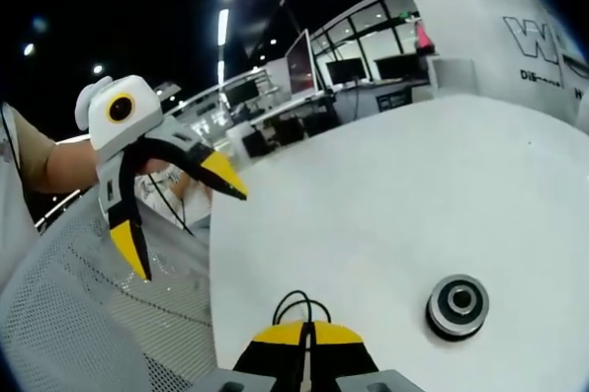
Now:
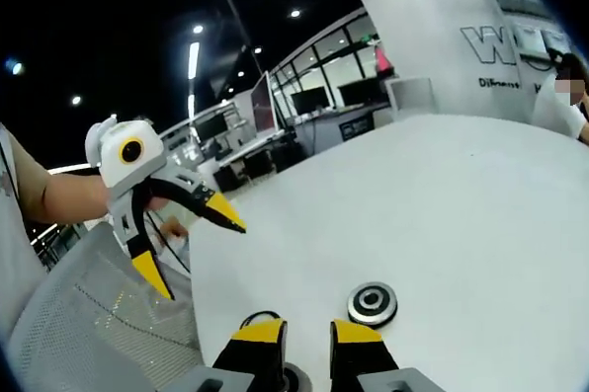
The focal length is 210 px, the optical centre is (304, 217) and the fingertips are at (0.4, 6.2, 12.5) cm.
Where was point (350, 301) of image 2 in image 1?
[434, 299]
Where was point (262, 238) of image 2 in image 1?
[286, 208]
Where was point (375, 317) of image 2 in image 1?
[464, 326]
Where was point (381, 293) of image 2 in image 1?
[475, 293]
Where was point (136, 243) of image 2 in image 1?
[118, 211]
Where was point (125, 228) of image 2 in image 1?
[109, 194]
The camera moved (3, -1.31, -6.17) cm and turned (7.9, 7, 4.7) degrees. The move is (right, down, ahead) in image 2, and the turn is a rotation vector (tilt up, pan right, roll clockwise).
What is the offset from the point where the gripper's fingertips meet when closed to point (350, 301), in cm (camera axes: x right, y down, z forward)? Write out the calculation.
In image 1: (434, 299)
Lens distortion: too large to triangulate
Depth ≈ 16.2 cm
Right of the camera ≈ 3.8 cm
Down from the camera ≈ 7.0 cm
From the fingertips = (right, down, depth) − fingertips = (3.8, 7.0, 16.2) − (0.4, 6.2, 12.5) = (3.4, 0.8, 3.7) cm
Between the fingers? no
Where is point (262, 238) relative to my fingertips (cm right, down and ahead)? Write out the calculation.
In image 1: (286, 208)
Lens distortion: too large to triangulate
Depth ≈ 33.7 cm
Right of the camera ≈ -6.9 cm
Down from the camera ≈ 3.5 cm
From the fingertips = (right, down, depth) − fingertips = (-6.9, 3.5, 33.7) − (0.4, 6.2, 12.5) = (-7.3, -2.7, 21.2) cm
Between the fingers? no
